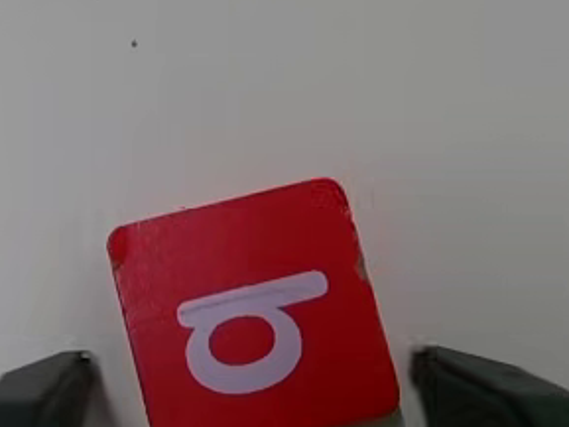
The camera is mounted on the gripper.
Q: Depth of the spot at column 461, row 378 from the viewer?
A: 9.3 cm
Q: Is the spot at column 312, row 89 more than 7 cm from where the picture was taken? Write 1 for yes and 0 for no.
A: 1
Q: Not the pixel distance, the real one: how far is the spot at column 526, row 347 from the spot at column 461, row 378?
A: 1.7 cm
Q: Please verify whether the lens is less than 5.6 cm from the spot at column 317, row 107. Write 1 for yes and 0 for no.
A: 0
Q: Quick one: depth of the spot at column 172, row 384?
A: 9.1 cm
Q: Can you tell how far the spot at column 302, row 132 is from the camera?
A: 11.1 cm
